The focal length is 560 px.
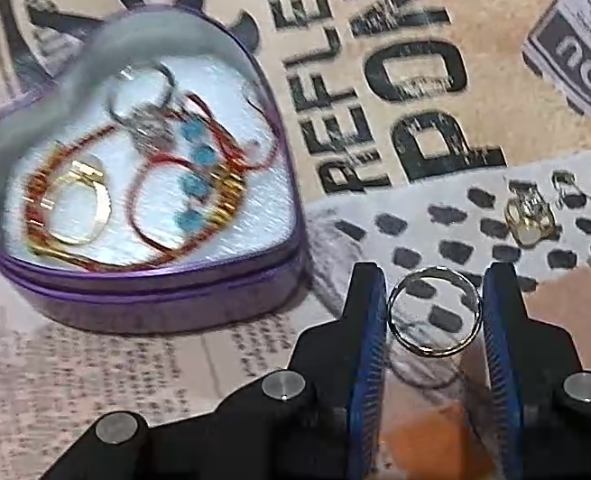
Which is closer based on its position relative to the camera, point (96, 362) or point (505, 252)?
point (96, 362)

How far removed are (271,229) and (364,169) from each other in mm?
55

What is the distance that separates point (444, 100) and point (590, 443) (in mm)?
154

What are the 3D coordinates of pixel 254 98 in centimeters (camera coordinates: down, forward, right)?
(-4.2, 16.3, -1.3)

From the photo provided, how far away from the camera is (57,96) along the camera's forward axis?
0.160 m

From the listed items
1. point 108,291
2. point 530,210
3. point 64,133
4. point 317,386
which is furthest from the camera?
point 530,210

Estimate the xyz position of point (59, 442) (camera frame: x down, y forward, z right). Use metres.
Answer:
(0.057, 0.136, -0.067)

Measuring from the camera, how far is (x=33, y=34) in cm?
19.4

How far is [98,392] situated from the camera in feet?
0.471

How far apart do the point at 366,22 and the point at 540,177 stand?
0.092 metres

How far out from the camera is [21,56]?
0.622ft

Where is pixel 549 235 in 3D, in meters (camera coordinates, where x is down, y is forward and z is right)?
(0.000, 0.180, 0.088)

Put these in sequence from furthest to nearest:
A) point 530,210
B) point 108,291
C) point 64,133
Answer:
point 530,210, point 64,133, point 108,291

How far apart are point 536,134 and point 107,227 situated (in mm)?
160

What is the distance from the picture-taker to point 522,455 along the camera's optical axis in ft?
0.234

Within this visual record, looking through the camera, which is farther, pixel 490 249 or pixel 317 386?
pixel 490 249

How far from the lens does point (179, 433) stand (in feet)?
0.269

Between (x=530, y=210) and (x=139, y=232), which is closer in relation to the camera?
(x=139, y=232)

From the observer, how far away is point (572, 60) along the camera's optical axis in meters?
0.216

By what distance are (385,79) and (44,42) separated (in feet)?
0.446

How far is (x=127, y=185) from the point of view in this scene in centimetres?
15.3

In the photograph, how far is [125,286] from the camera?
13.3cm

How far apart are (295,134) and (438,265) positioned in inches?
2.64
